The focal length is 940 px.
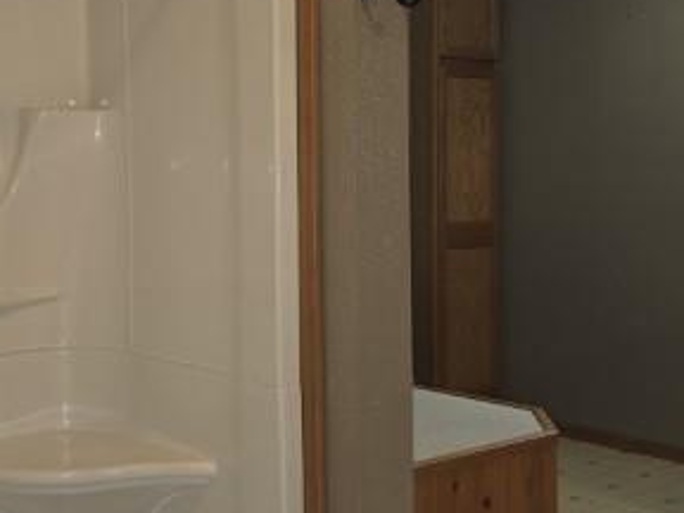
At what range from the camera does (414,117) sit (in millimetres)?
4593

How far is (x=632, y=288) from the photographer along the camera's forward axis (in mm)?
4335

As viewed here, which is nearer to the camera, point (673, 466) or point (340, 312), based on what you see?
point (340, 312)

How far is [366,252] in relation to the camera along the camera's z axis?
1.87 meters

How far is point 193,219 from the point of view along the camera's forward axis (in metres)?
2.07

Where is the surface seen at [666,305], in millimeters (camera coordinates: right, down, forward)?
(1347, 202, 4233)

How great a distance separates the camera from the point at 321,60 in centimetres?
186

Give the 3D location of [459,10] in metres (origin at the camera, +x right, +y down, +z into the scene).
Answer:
(0.54, -1.16, 4.52)

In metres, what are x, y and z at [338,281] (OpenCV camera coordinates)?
(-0.01, 0.05, 1.88)

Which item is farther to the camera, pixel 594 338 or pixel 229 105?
pixel 594 338

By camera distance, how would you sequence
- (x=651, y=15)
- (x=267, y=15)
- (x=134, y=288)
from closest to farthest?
(x=267, y=15) → (x=134, y=288) → (x=651, y=15)

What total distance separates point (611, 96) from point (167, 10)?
2.72 metres

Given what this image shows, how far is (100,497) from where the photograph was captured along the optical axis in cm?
213

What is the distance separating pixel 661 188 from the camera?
4206 mm

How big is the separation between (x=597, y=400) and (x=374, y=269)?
288cm

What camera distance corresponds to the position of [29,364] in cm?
225

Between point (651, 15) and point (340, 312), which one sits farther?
point (651, 15)

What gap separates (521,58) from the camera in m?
4.64

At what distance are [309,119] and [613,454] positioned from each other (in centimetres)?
297

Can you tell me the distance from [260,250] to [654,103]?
2.79 metres

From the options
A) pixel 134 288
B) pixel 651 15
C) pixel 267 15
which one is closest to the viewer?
pixel 267 15

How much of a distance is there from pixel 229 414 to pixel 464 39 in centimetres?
301

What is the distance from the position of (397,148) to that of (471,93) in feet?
9.15
